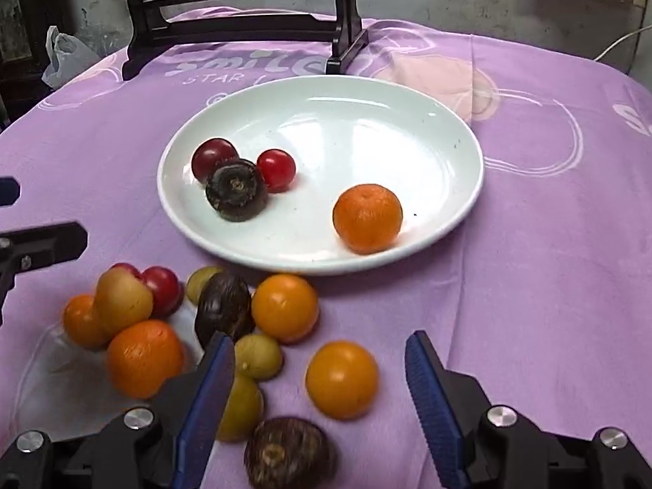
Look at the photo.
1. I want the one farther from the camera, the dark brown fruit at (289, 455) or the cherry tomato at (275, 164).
the cherry tomato
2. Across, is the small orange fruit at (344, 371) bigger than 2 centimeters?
yes
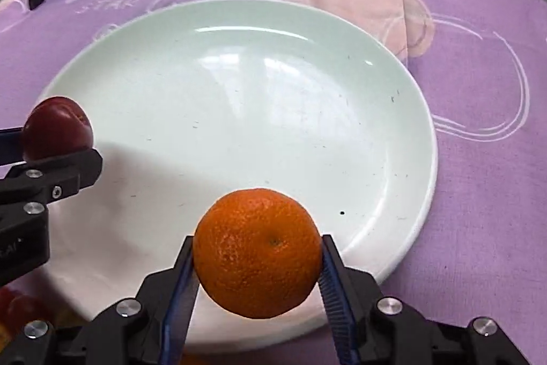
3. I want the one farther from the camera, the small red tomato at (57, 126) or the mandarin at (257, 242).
the small red tomato
